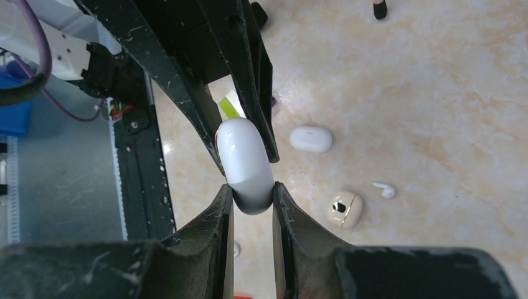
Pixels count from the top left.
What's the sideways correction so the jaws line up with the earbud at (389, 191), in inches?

7.2 in to the right

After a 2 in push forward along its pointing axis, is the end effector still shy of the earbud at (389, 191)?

yes

